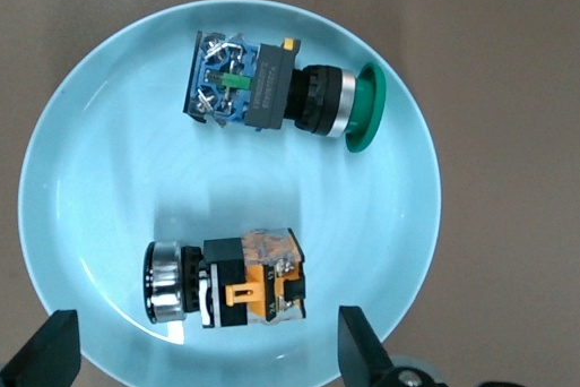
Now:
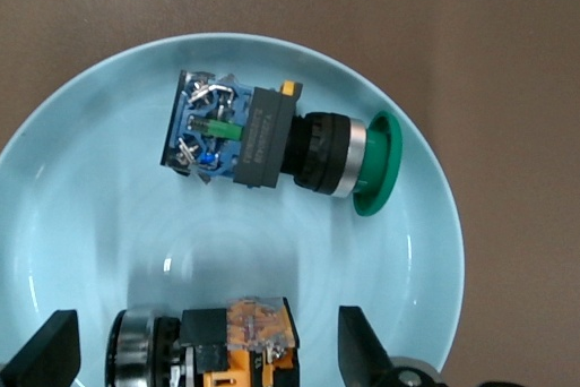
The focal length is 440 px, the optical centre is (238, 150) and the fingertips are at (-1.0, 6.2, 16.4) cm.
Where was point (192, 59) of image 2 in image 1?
[203, 22]
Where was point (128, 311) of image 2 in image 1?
[157, 242]
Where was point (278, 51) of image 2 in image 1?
[278, 13]
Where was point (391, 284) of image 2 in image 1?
[380, 215]
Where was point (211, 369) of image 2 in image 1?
[232, 282]
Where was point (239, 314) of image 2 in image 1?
[251, 241]
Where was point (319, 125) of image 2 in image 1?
[316, 75]
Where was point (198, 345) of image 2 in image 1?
[221, 262]
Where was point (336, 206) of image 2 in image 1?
[331, 145]
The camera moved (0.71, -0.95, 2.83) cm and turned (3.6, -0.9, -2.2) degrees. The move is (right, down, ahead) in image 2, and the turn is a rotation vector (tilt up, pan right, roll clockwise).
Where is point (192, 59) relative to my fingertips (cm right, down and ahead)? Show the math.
In image 1: (203, 22)
Lens distortion: small
Corrected for the turn = (203, 22) rotated by (-3.6, 0.9, 2.2) degrees = (215, 51)
Shift in x = 215 - 192 = 23 px
Pixels from centre = 215 - 238 = -23 px
Depth = (focal length * move right - pixels from centre * move ahead) / shift = (440 * 0.71 - (-23) * 2.83) / 23 = (312.4 - (-65.09)) / 23 = 377.49 / 23 = 16.4 cm
Right of the camera = (x - centre x) * depth / focal length = (192 - 238) * 16.4 / 440 = -1.7 cm
Down from the camera = (y - centre y) * depth / focal length = (59 - 150) * 16.4 / 440 = -3.4 cm
Offset = (right, down, depth) - fingertips = (-1.7, -3.4, 16.4) - (-1.0, 6.2, 16.4) = (-0.7, -9.6, 0.0) cm
Is that point where the fingertips would close? no
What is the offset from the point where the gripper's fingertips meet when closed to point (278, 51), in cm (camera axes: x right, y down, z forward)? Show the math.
In image 1: (278, 13)
Lens distortion: small
Corrected for the turn = (278, 13) rotated by (-3.6, 0.9, 2.2) degrees = (289, 44)
Shift in x = 289 - 278 = 11 px
Pixels from centre = 289 - 238 = 51 px
Depth = (focal length * move right - pixels from centre * move ahead) / shift = (440 * 0.71 - 51 * 2.83) / 11 = (312.4 - 144.33) / 11 = 168.07 / 11 = 15.3 cm
Right of the camera = (x - centre x) * depth / focal length = (278 - 238) * 15.3 / 440 = 1.4 cm
Down from the camera = (y - centre y) * depth / focal length = (51 - 150) * 15.3 / 440 = -3.4 cm
Offset = (right, down, depth) - fingertips = (1.4, -3.4, 15.3) - (-1.0, 6.2, 16.4) = (2.4, -9.6, -1.1) cm
Is that point where the fingertips would close? no
